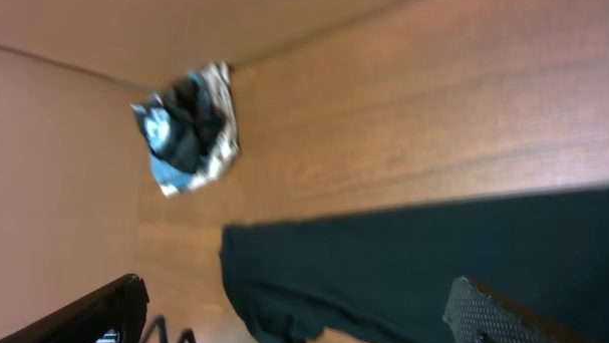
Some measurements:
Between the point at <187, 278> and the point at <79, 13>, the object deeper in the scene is the point at <187, 278>.
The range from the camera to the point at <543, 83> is 0.385 meters.
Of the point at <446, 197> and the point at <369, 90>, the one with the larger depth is the point at <369, 90>.
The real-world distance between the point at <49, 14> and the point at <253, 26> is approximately 0.386 meters.
